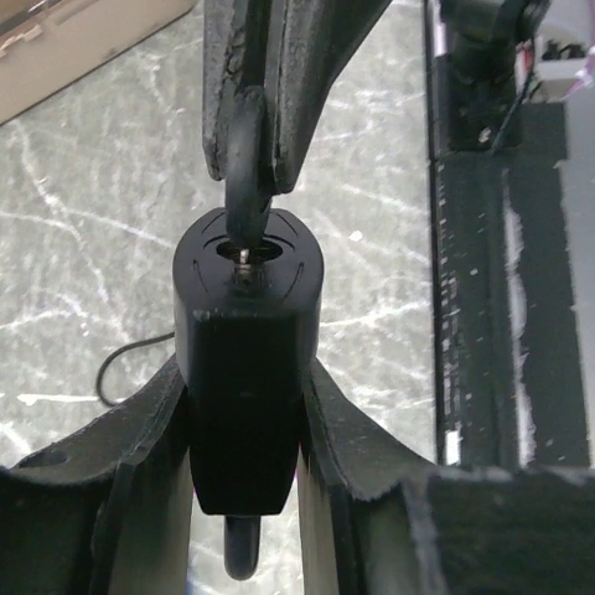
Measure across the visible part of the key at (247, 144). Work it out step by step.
True size ≈ 2.8 cm
Opposite edges: (247, 87), (247, 248)
Size in pixels = 248 - 87 = 161 px
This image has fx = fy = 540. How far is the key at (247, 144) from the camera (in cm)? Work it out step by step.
Distance = focal length · true size / size in pixels = 540 · 2.8 / 161 = 9.4 cm
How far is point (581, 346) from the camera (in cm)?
47.2
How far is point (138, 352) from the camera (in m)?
0.56
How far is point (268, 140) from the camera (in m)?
0.09
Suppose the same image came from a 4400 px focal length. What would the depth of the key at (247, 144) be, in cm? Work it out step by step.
Distance = focal length · true size / size in pixels = 4400 · 2.8 / 161 = 76.5 cm
